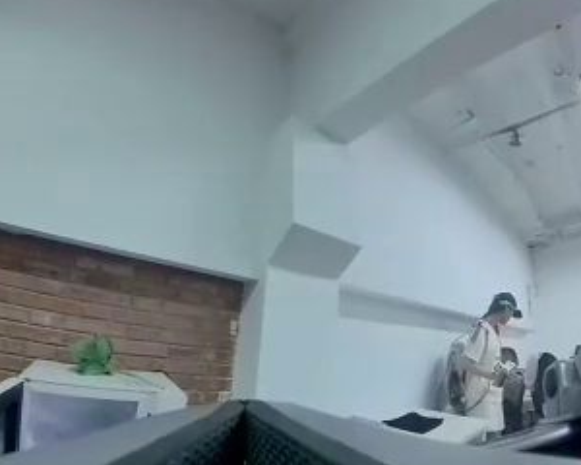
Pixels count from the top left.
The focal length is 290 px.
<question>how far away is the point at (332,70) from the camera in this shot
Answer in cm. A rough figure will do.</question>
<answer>140cm, roughly.</answer>
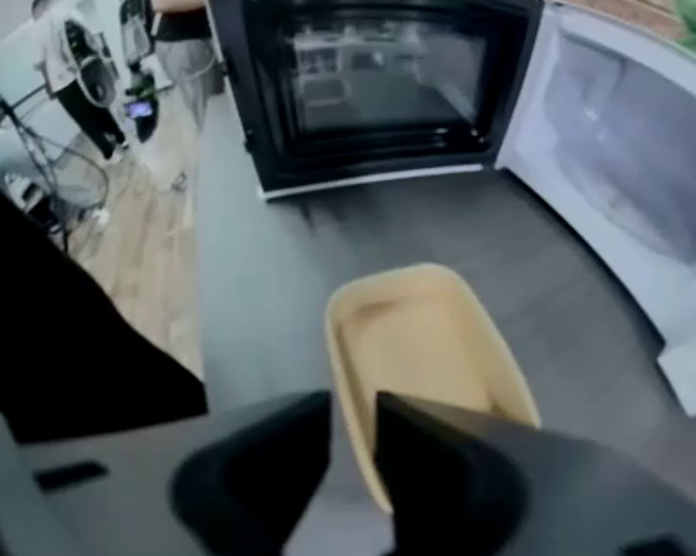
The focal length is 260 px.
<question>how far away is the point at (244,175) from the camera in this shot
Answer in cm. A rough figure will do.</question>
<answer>36cm, roughly.</answer>
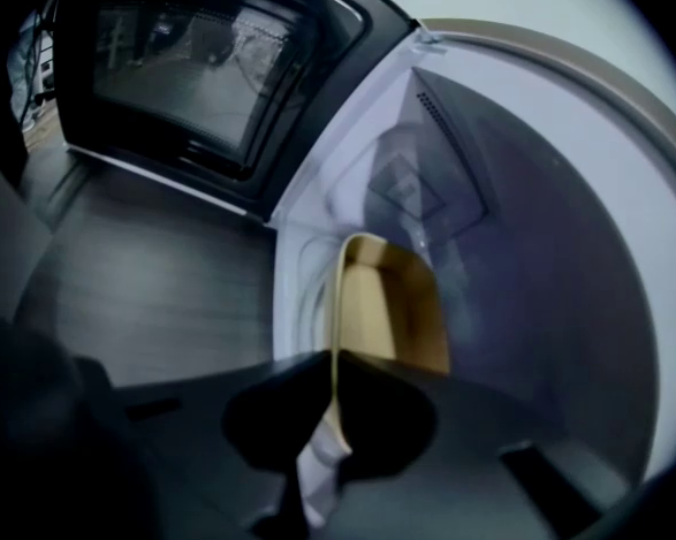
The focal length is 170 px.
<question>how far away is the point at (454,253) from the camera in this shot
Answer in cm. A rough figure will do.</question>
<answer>27cm, roughly.</answer>
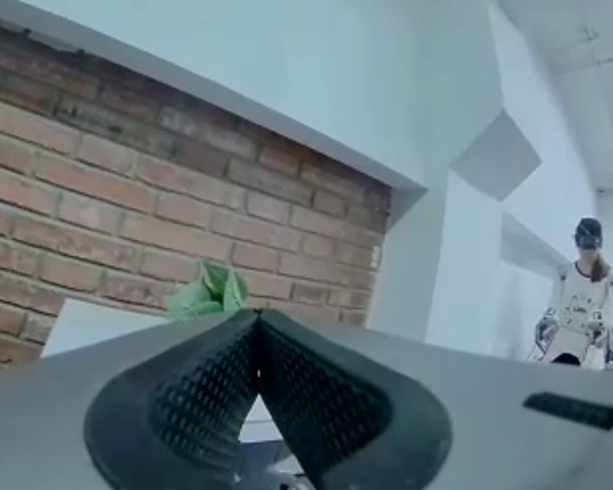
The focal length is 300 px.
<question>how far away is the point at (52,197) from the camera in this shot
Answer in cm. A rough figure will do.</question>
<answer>41cm, roughly.</answer>
